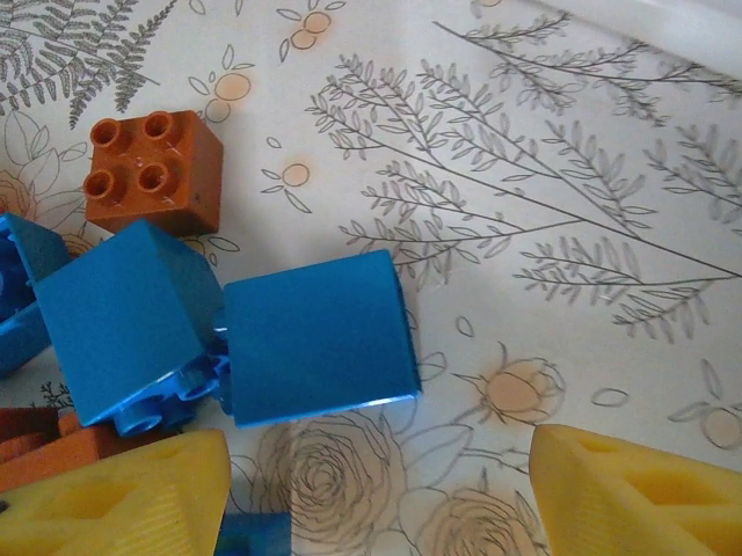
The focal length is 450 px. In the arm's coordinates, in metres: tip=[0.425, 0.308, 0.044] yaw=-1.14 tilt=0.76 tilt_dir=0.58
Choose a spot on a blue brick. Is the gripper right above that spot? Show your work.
Blue brick: at (319, 336)
Going straight down, the gripper lands at: (393, 444)
Error right in the image ≈ -0.011 m
Error up in the image ≈ 0.023 m
Image right, in the arm's axes = (cos(yaw), sin(yaw)) = (cos(-1.14), sin(-1.14)) = (0.418, -0.909)
Image up, in the arm's axes = (-sin(yaw), cos(yaw)) = (0.909, 0.418)
Move = error right × image right + error up × image up = -0.011 × (0.418, -0.909) + 0.023 × (0.909, 0.418) = (0.016, 0.020) m
Goal = tip + move = (0.425, 0.308) + (0.016, 0.020) = (0.441, 0.328) m
Length of the move = √(0.016² + 0.020²) = 0.026 m
Lined up (within 0.02 m)? 0.026 ≥ 0.02, so no
